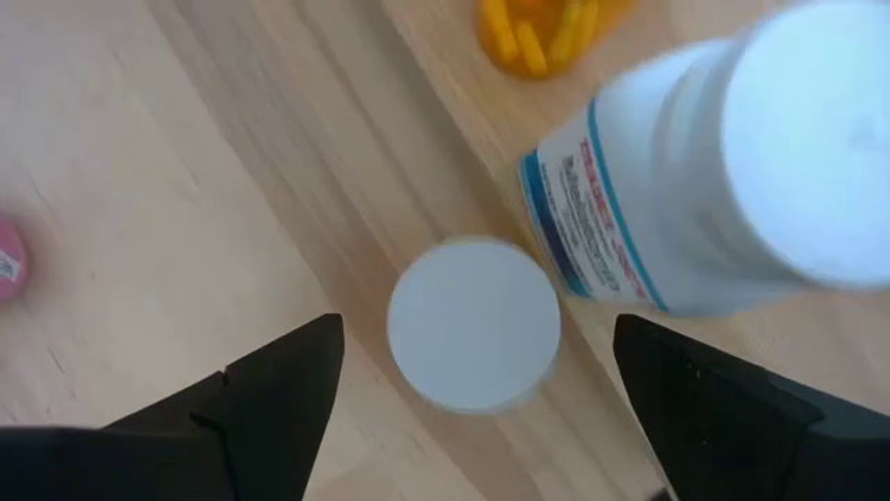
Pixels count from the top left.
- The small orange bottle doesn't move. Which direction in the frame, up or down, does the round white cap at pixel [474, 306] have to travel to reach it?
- up
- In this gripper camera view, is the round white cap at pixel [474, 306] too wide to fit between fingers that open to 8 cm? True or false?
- false
